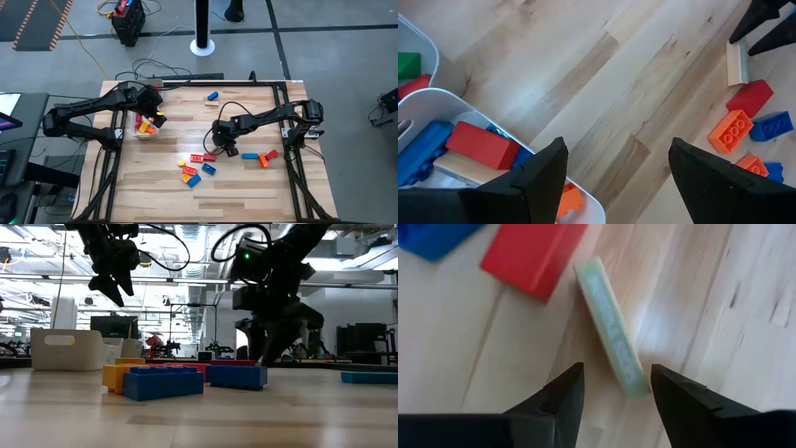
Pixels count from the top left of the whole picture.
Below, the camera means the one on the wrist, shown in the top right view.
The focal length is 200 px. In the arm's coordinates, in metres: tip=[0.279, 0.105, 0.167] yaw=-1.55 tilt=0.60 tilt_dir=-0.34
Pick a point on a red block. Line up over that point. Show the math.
Red block: pixel (482, 144)
Going straight down, the gripper lands at: (579, 152)
Offset right in the picture ≈ -0.101 m
Offset up in the picture ≈ 0.007 m
Picture right, in the arm's axes = (cos(yaw), sin(yaw)) = (cos(-1.55), sin(-1.55)) = (0.021, -1.000)
Picture up, in the arm's axes = (-sin(yaw), cos(yaw)) = (1.000, 0.021)
Move = offset right · picture right + offset up · picture up = -0.101 · (0.021, -1.000) + 0.007 · (1.000, 0.021) = (0.005, 0.101) m
Goal = tip + move = (0.279, 0.105) + (0.005, 0.101) = (0.284, 0.206) m
Length of the move = √(0.005² + 0.101²) = 0.101 m
Lined up before the move (within 0.02 m)? 0.101 ≥ 0.02, so no
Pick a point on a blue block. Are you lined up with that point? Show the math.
Blue block: pixel (423, 155)
Going straight down, the gripper lands at: (579, 152)
Offset right in the picture ≈ -0.154 m
Offset up in the picture ≈ -0.003 m
Picture right, in the arm's axes = (cos(yaw), sin(yaw)) = (cos(-1.55), sin(-1.55)) = (0.021, -1.000)
Picture up, in the arm's axes = (-sin(yaw), cos(yaw)) = (1.000, 0.021)
Move = offset right · picture right + offset up · picture up = -0.154 · (0.021, -1.000) + (-0.003) · (1.000, 0.021) = (-0.006, 0.154) m
Goal = tip + move = (0.279, 0.105) + (-0.006, 0.154) = (0.273, 0.259) m
Length of the move = √((-0.006)² + 0.154²) = 0.154 m
Lined up (within 0.02 m)? 0.154 ≥ 0.02, so no
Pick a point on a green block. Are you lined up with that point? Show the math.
Green block: pixel (407, 64)
Going straight down, the gripper lands at: (579, 152)
Offset right in the picture ≈ -0.183 m
Offset up in the picture ≈ 0.089 m
Picture right, in the arm's axes = (cos(yaw), sin(yaw)) = (cos(-1.55), sin(-1.55)) = (0.021, -1.000)
Picture up, in the arm's axes = (-sin(yaw), cos(yaw)) = (1.000, 0.021)
Move = offset right · picture right + offset up · picture up = -0.183 · (0.021, -1.000) + 0.089 · (1.000, 0.021) = (0.085, 0.185) m
Goal = tip + move = (0.279, 0.105) + (0.085, 0.185) = (0.364, 0.290) m
Length of the move = √(0.085² + 0.185²) = 0.204 m
Lined up (within 0.02 m)? 0.204 ≥ 0.02, so no
